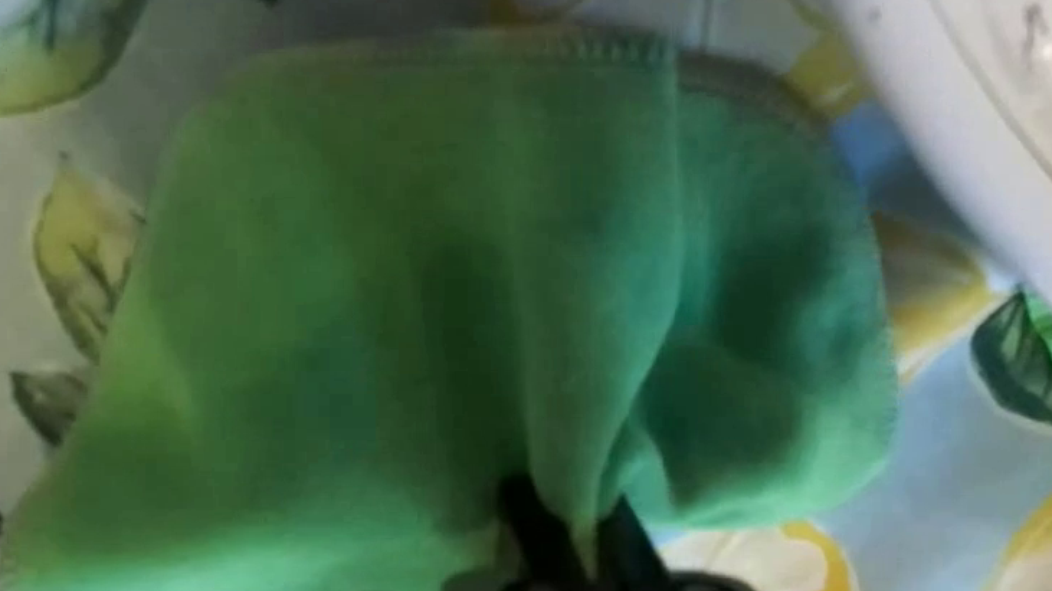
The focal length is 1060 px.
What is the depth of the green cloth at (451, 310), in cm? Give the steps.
Actual span ~ 13.4 cm
Endpoints: (74, 425), (856, 187)
Span in the image = sqrt((856 - 74)**2 + (425 - 187)**2) = 817 px
Distance from the camera = focal length * actual span / span in the image = 1060 * 13.4 / 817 = 17.4 cm
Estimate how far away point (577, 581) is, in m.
0.134
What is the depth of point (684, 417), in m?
0.182
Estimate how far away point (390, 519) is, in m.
0.164
